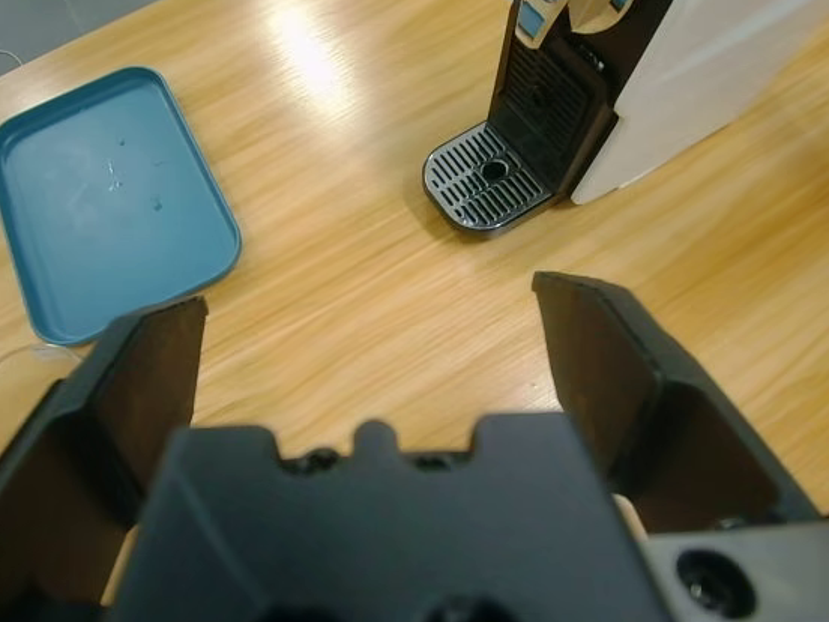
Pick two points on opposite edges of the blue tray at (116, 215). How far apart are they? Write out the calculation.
True size ≈ 17.0 cm
Opposite edges: (9, 247), (203, 158)
Apparent size = √((203 − 9)² + (247 − 158)²) = 213 px
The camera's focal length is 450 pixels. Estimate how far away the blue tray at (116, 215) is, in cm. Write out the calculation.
Depth = focal length × true size / apparent size = 450 × 17.0 / 213 = 35.9 cm
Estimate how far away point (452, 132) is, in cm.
37.7
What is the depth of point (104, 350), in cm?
8.6
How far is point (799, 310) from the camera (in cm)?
31.5
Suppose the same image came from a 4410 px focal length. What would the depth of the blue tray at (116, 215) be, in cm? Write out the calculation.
Depth = focal length × true size / apparent size = 4410 × 17.0 / 213 = 352.0 cm
